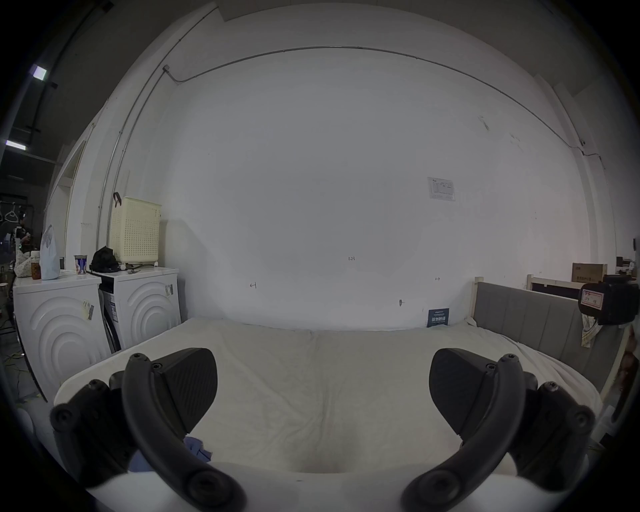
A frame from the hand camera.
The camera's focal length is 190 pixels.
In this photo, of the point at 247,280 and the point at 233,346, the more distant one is the point at 247,280.
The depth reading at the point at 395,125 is 115.1cm.
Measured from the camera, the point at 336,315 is 117.9cm away.
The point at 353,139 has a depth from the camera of 117.2cm.
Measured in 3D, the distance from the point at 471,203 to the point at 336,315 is 132.0cm.
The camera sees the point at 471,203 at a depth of 112.3cm.
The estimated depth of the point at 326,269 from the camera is 118.7cm.
